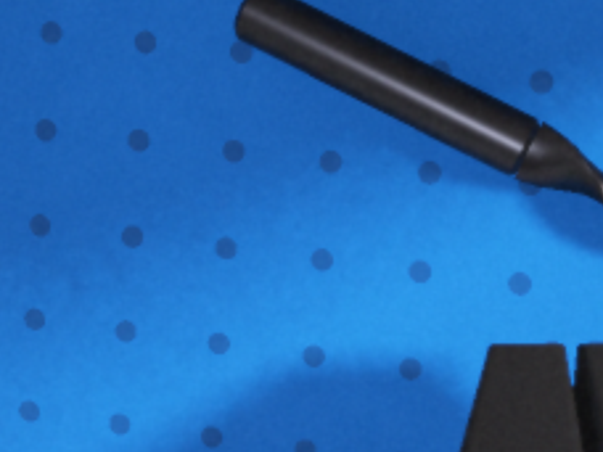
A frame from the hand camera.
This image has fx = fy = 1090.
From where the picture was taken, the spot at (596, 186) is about 8.9 cm away.
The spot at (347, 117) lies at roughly 9.9 cm from the camera.
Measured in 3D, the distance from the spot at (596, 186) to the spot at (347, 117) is 2.4 cm.
